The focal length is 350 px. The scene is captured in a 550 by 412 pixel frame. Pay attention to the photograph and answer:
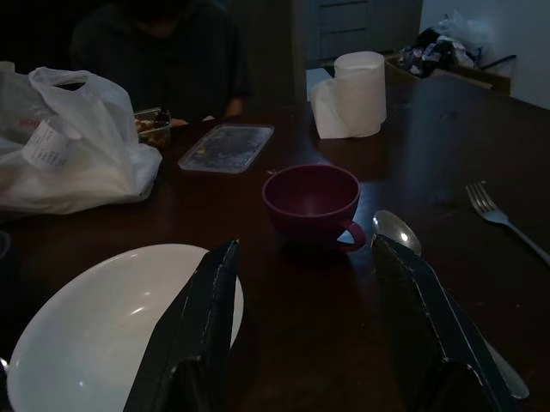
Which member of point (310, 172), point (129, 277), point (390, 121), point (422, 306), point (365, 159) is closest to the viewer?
point (422, 306)

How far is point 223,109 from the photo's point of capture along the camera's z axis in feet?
3.21

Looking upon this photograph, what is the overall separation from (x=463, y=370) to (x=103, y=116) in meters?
0.48

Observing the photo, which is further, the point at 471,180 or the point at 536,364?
the point at 471,180

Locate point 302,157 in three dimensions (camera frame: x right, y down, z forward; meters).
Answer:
(0.038, -0.074, 0.530)

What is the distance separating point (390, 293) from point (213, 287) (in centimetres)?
4.5

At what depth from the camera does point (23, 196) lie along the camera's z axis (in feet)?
1.41

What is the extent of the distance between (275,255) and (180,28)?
28.34 inches

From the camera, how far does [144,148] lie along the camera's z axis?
48.8cm

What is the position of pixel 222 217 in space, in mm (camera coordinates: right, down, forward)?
(-68, 14, 423)

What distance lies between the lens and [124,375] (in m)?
0.26

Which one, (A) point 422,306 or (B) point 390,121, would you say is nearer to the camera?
(A) point 422,306

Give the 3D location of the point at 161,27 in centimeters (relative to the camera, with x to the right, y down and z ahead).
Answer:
(-27.2, -41.8, 80.8)

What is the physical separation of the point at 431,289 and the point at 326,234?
9.21 inches

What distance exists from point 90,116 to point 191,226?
0.20 metres

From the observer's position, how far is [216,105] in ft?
3.10

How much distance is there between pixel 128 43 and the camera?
825mm

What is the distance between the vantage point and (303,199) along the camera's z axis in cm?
37.7

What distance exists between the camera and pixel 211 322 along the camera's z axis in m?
0.07

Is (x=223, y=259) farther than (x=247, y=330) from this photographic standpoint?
No

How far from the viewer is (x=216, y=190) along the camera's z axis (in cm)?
47.8

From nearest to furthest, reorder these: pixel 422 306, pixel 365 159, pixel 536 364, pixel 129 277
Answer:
pixel 422 306 → pixel 536 364 → pixel 129 277 → pixel 365 159

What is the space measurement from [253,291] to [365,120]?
1.160 ft
